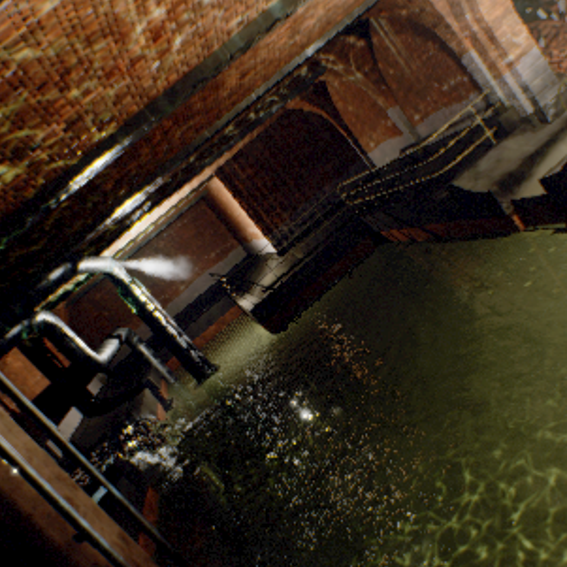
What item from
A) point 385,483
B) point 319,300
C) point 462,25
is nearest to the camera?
point 462,25

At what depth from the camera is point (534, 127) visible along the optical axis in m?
13.4

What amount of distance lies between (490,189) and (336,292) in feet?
30.9

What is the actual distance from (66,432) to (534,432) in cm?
1388

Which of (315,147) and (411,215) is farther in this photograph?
(315,147)

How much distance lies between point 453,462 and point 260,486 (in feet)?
26.1

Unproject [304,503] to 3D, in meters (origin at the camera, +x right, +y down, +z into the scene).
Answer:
(0.64, 6.68, 17.60)

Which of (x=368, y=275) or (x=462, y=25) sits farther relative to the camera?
(x=368, y=275)

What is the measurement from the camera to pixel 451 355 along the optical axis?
61.7 ft

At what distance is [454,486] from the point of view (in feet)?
44.7

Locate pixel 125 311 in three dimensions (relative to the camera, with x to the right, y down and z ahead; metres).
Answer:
(-8.28, 1.63, 31.93)

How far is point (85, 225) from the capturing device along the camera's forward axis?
40.2ft

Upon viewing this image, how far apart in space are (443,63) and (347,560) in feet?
40.3

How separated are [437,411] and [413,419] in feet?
3.64

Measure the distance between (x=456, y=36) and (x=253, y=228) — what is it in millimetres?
11987

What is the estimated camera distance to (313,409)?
73.7ft

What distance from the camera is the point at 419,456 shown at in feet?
52.7

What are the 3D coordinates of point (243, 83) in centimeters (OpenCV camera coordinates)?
(-75, -384, 1217)

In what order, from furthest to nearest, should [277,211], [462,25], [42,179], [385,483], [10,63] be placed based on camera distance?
[277,211]
[385,483]
[462,25]
[42,179]
[10,63]

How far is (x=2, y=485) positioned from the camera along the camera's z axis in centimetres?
477

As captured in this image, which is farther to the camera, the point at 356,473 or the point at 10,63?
the point at 356,473

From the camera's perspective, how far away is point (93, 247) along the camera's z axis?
1688 centimetres

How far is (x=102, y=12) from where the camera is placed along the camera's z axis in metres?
5.42
